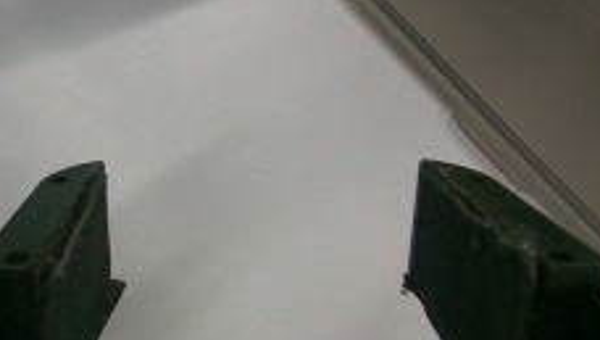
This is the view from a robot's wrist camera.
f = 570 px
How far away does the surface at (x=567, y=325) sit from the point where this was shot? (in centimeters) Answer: 7.3cm
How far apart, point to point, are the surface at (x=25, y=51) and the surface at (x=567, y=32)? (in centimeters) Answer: 26.8cm
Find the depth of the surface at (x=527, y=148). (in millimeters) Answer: 244mm
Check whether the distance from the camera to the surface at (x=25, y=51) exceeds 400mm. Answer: no
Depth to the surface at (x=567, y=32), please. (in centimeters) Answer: 31.4cm
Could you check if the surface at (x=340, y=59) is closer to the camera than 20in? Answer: yes
